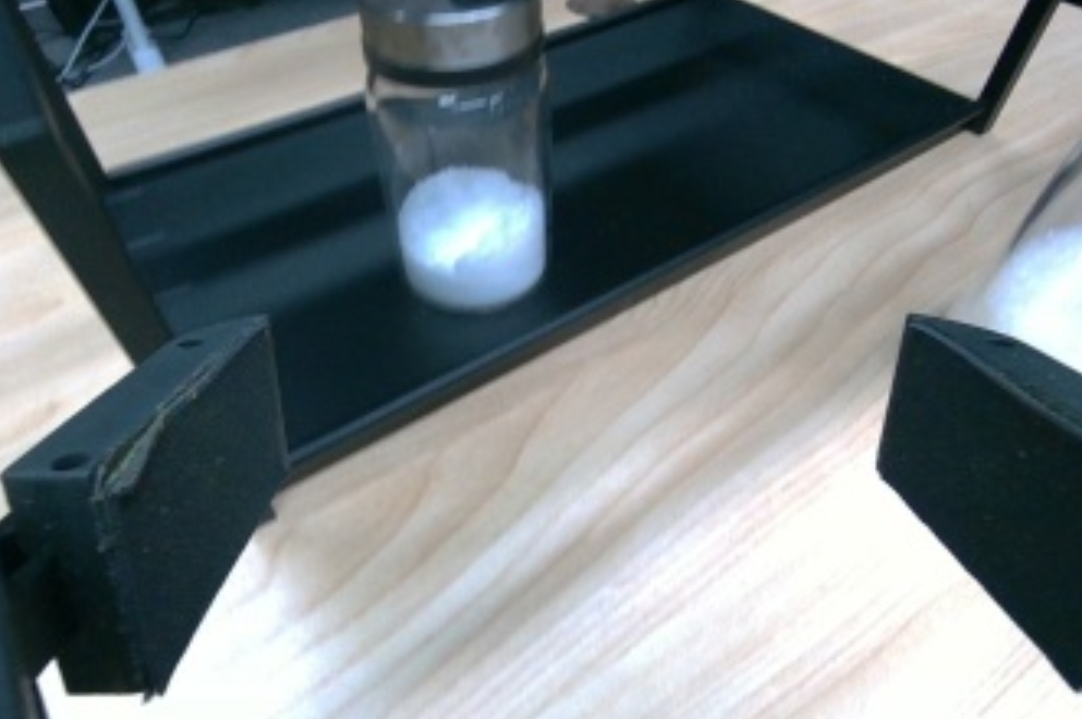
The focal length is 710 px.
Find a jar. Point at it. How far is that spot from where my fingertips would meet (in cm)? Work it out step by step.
Where the fingertips would meet: pixel (590, 388), depth ≈ 11.2 cm
Jar: pixel (446, 8), depth ≈ 18.8 cm
Ahead = object depth − fingertip depth = 18.8 − 11.2 = 7.6 cm
Right of the fingertips ≈ -3.1 cm
Down from the fingertips ≈ -9.7 cm
Total distance = √(ahead² + right² + down²) = √(7.6² + (-3.1)² + (-9.7)²) = 12.7 cm
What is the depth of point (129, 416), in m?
0.072
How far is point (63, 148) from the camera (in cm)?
12.4
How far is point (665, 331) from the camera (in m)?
0.274
